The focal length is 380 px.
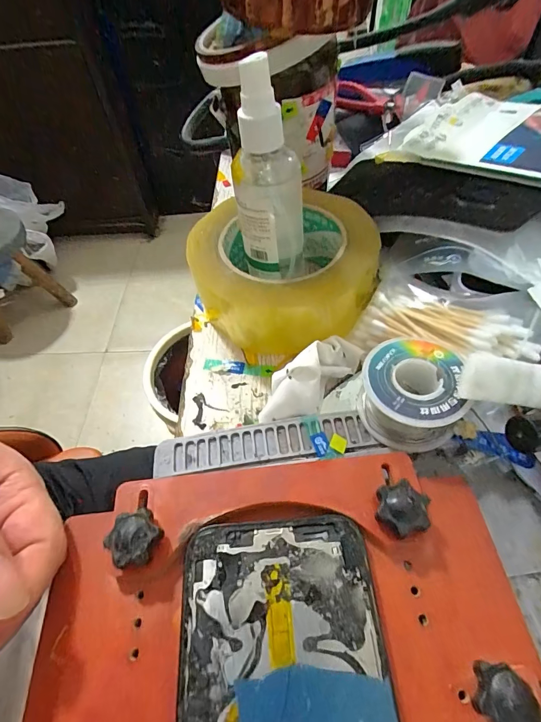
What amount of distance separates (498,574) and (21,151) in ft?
4.977

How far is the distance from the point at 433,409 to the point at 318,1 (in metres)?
0.251

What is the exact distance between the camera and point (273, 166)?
0.706 ft

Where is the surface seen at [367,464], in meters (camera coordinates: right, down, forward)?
(0.048, 0.051, 0.187)

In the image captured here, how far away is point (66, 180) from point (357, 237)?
1379 mm

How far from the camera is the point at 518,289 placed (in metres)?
0.202

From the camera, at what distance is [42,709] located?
0.471 feet

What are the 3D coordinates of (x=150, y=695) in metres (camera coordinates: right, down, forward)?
(-0.045, 0.127, 0.144)

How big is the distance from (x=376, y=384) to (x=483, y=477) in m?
0.073

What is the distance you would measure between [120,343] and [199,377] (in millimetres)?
1068

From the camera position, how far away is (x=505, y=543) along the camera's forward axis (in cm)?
17.9

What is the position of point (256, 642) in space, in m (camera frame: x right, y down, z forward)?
(-0.006, 0.109, 0.146)

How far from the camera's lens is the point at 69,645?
0.505 ft

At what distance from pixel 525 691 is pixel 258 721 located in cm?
9.1

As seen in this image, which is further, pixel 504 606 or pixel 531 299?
pixel 531 299

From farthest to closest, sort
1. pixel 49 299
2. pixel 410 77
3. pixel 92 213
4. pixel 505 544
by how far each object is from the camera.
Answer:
pixel 92 213, pixel 49 299, pixel 410 77, pixel 505 544

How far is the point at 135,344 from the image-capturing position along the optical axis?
3.969 ft

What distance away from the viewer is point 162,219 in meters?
1.535

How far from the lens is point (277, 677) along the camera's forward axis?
0.139 m

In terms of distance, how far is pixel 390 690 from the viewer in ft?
0.447

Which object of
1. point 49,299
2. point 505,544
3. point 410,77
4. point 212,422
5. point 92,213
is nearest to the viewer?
point 505,544

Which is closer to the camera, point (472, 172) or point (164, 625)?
point (164, 625)

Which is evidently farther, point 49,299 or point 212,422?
point 49,299
